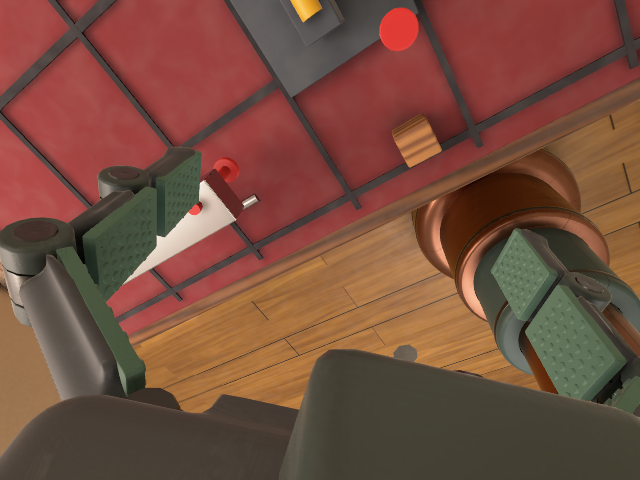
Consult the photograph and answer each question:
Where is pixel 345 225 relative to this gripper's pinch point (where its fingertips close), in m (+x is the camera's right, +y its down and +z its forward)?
(0.028, -0.013, 0.473)

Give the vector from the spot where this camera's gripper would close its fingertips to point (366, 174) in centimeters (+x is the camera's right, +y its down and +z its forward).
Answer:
(5.7, -9.0, 42.4)

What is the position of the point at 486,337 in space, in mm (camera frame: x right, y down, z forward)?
(757, 443, 1744)

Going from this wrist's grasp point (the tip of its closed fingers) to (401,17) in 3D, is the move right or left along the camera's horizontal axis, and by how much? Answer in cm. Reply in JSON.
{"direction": "right", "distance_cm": 5.2}

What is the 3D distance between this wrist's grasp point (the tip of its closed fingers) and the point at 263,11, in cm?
41.8

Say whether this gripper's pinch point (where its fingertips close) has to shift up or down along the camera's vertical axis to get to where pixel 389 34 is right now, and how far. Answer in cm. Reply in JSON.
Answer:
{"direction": "up", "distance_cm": 16.1}

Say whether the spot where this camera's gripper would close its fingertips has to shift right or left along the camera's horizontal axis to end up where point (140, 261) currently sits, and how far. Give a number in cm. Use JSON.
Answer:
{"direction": "left", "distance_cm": 7.6}

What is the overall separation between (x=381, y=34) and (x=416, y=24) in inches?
1.14

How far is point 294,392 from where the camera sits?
205.1 cm

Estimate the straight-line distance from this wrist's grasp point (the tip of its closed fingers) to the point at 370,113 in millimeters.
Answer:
418

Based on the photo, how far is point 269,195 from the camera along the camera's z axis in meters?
0.628

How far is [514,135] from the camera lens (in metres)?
0.547

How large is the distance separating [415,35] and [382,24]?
2.9 centimetres

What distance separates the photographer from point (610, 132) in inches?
49.44

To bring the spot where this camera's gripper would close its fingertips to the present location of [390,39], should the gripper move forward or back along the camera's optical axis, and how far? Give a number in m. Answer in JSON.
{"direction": "forward", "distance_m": 0.153}

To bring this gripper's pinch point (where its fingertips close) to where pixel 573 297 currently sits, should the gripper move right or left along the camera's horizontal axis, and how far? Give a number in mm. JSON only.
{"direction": "right", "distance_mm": 69}

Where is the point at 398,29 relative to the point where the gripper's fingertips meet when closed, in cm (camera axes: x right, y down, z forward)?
(5.0, -16.4, 14.9)

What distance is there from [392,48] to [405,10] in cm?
2.9

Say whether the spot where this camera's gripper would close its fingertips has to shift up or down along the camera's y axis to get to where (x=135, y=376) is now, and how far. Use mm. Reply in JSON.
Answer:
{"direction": "down", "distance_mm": 37}

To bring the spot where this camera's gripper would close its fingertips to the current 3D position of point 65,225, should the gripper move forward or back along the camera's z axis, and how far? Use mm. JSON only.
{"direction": "back", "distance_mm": 72}
